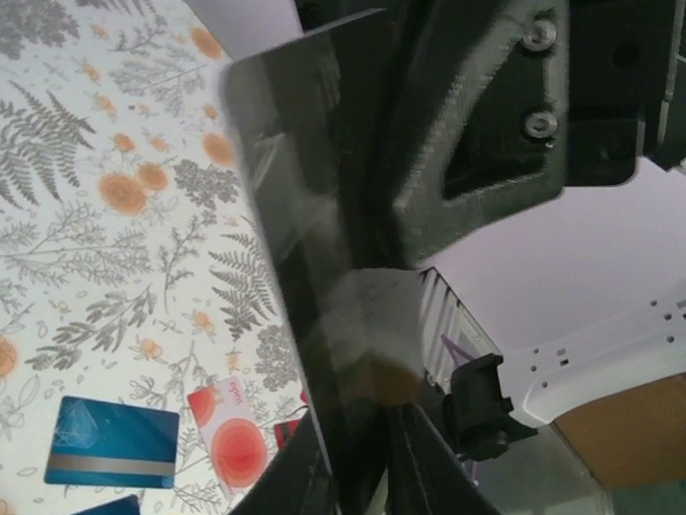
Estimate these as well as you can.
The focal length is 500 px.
Prompt: Please check if the teal credit card at x=114, y=439's width goes beyond 0.08 metres.
Response: nope

Prompt: Give me the longest visible dimension of the teal credit card at x=114, y=439.
Response: About 0.081 metres.

